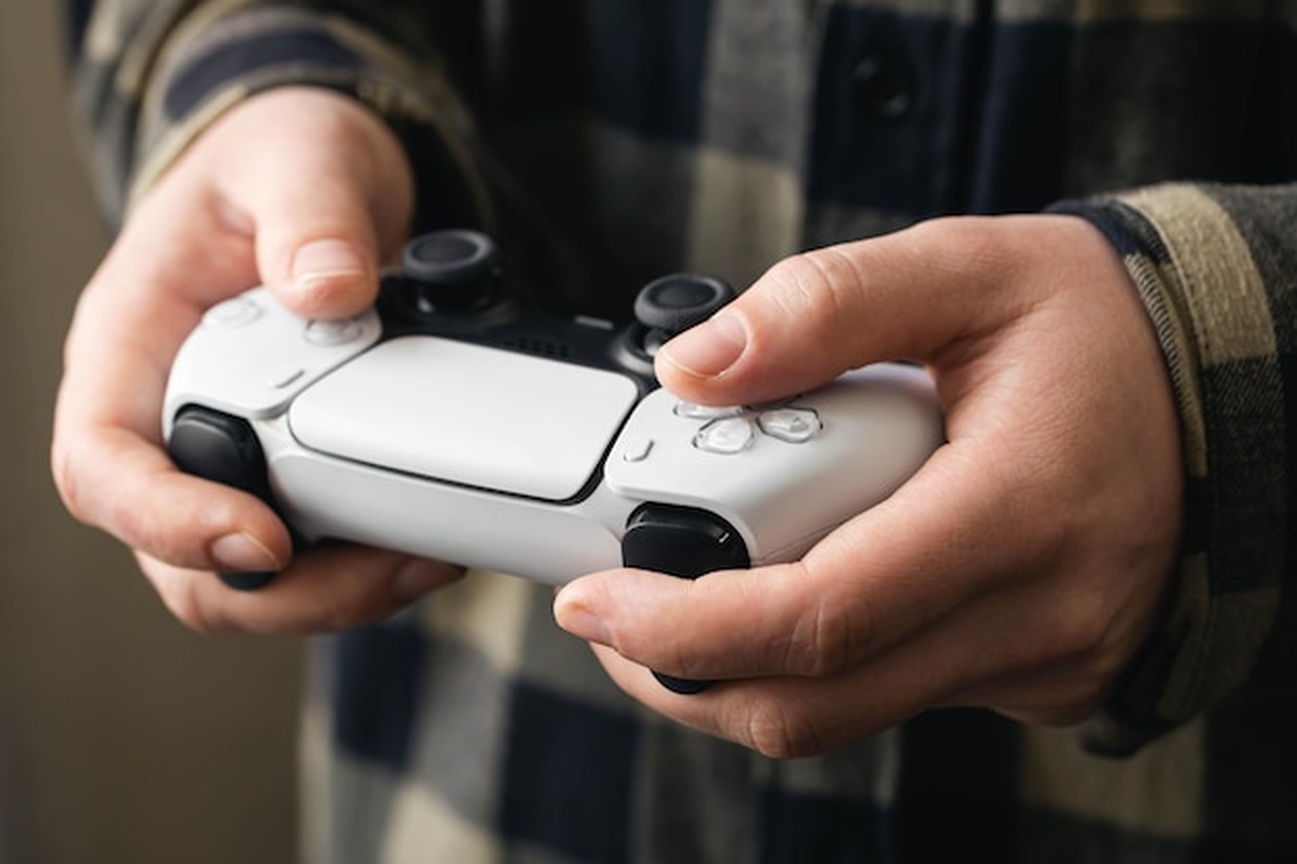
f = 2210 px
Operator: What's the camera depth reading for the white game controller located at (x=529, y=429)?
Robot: approximately 43.0 cm
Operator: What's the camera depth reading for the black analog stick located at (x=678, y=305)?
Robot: approximately 44.6 cm
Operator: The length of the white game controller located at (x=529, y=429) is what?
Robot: approximately 14.8 cm
